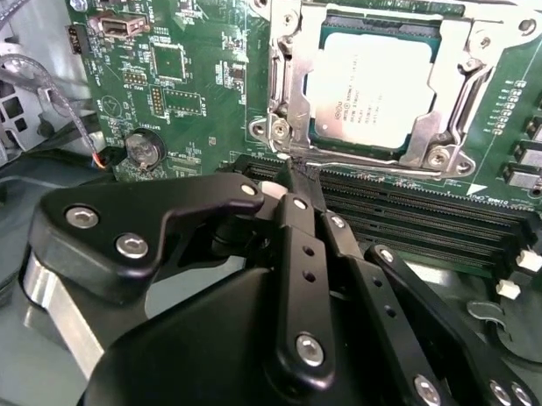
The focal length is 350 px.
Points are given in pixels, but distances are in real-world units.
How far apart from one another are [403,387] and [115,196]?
0.251 ft

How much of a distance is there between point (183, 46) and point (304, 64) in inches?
2.26

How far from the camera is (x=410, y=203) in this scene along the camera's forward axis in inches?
6.60

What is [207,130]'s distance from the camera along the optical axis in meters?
0.178

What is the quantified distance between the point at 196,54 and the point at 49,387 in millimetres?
154

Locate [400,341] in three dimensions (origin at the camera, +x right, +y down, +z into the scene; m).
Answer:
(0.029, 0.031, 0.078)

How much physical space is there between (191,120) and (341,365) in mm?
141

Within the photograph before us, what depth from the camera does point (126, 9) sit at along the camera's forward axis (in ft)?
0.497

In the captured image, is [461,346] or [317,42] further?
[317,42]

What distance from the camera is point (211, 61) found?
0.155 metres

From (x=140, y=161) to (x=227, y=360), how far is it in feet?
0.520

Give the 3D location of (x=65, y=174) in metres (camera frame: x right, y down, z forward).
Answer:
(-0.143, -0.020, 0.239)

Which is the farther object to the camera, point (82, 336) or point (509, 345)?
point (509, 345)

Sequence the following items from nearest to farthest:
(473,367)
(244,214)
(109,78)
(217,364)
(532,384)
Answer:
1. (217,364)
2. (473,367)
3. (244,214)
4. (532,384)
5. (109,78)

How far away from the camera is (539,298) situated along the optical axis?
0.177 metres

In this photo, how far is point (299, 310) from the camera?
7.4cm

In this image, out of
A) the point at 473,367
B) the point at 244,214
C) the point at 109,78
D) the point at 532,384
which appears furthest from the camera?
the point at 109,78

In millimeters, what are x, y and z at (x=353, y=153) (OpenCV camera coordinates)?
(37, -22, 157)

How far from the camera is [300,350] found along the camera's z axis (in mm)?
65

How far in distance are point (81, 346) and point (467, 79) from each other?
143 millimetres

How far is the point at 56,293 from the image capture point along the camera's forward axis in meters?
0.071

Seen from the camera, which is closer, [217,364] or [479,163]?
[217,364]

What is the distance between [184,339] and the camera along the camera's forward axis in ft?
0.209
